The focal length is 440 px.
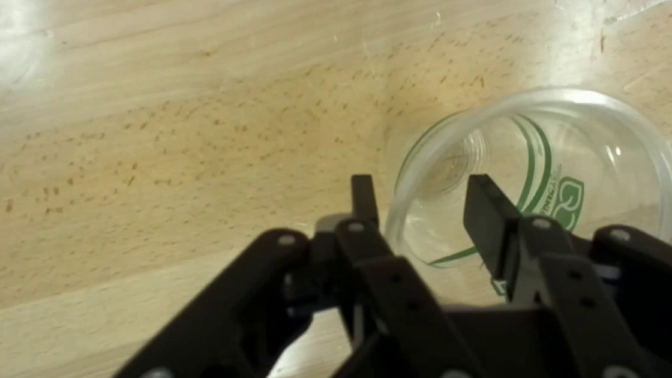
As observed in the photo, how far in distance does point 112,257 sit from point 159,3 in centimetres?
13.2

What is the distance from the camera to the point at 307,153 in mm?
229

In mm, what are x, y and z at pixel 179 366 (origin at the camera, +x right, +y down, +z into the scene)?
(-27, 31, 78)

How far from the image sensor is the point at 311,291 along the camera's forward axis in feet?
0.38

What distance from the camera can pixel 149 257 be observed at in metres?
0.24

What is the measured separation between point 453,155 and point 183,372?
0.17 meters

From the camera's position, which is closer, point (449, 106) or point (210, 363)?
point (210, 363)

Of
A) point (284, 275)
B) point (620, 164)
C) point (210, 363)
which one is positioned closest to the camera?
point (210, 363)

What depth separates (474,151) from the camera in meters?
0.22

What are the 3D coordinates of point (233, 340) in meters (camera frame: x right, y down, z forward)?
(-0.019, 0.029, 0.084)

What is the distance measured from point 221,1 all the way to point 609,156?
0.21 m

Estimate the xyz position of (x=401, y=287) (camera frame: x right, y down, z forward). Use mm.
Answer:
(14, 20, 91)

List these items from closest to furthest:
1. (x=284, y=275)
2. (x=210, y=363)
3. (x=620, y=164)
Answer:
(x=210, y=363) → (x=284, y=275) → (x=620, y=164)

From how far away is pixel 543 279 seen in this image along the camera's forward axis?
0.09 m

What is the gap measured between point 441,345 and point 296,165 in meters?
0.17

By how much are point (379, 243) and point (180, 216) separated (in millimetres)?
151

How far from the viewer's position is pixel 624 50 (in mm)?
223

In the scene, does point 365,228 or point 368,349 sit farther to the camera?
point 365,228

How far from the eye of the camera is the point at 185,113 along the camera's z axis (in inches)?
8.68

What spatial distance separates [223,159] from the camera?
8.96 inches

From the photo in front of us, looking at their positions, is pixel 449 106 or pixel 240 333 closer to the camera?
pixel 240 333

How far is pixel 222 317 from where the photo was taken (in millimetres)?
89

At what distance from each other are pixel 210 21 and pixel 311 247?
0.14m
